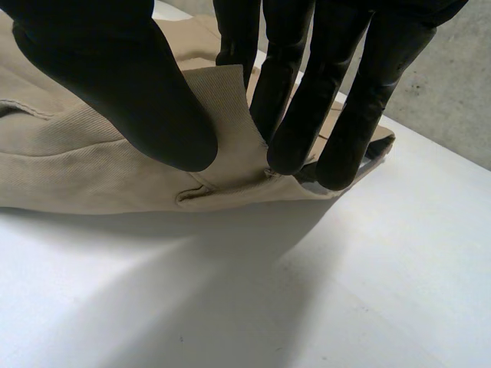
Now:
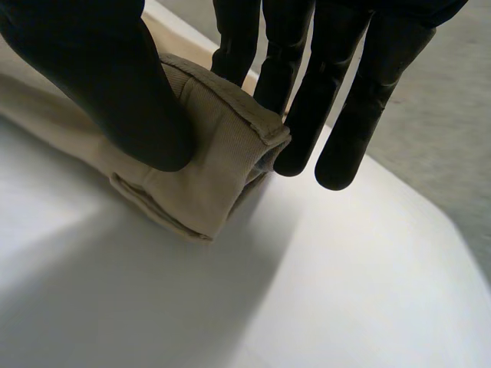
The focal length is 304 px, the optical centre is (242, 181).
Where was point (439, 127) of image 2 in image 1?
out of view
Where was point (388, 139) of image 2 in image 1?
out of view
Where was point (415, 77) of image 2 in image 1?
out of view
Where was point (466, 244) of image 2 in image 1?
out of view
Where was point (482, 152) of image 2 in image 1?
out of view
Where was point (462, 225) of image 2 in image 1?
out of view
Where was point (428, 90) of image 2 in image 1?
out of view
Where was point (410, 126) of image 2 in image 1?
out of view
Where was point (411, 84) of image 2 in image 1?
out of view
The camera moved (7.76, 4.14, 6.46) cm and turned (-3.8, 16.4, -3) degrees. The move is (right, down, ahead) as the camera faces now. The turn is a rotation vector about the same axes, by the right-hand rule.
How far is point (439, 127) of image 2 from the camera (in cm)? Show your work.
Same point in image 1: out of view, so can't triangulate
Depth by eye ≈ 55.3 cm
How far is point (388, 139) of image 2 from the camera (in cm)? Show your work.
Same point in image 1: out of view, so can't triangulate
Depth by eye ≈ 59.1 cm
